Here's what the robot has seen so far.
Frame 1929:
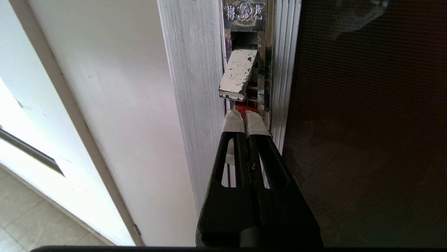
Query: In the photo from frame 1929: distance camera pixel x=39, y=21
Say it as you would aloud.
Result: Sixty-three centimetres.
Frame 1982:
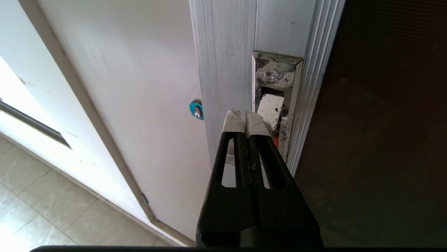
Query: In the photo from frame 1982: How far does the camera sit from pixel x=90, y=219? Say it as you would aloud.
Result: One hundred sixty-three centimetres.
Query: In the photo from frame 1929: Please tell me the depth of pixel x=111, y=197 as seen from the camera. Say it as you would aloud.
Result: One hundred one centimetres.
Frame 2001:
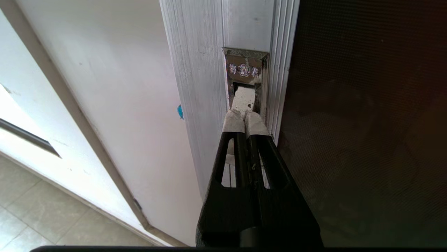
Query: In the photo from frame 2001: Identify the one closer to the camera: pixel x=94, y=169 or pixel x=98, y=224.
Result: Pixel x=94, y=169.
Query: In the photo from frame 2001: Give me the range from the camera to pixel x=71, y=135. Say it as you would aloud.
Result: Ninety-five centimetres.
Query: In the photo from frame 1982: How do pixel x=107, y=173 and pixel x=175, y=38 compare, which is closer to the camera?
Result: Pixel x=175, y=38.
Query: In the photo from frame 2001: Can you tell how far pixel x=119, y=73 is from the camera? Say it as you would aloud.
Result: Fifty-eight centimetres.
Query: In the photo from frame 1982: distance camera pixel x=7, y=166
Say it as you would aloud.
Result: One hundred ninety-five centimetres.
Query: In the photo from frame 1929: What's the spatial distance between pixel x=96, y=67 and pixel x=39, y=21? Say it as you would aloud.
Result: Twenty-three centimetres.
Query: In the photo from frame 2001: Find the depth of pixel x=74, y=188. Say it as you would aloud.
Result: One hundred sixty-two centimetres.
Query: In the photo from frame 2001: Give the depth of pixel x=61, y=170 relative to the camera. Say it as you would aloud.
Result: One hundred forty-seven centimetres.
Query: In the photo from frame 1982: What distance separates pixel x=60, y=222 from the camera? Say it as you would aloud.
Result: One hundred sixty-two centimetres.
